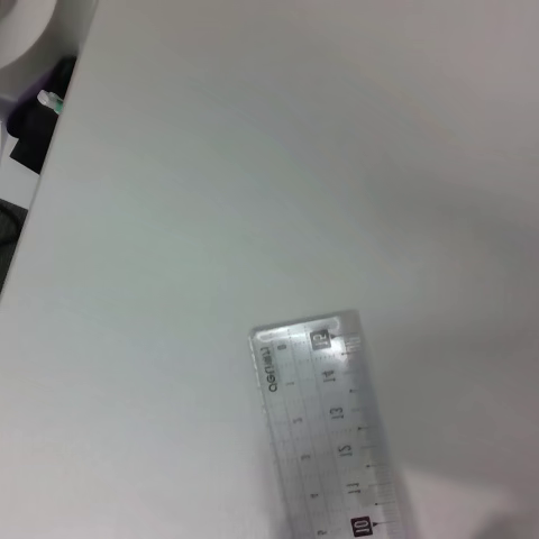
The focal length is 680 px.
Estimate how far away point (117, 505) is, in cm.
20.1
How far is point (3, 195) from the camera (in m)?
0.754
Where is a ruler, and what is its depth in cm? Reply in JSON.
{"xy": [327, 439], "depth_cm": 18.8}
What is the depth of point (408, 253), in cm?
18.1
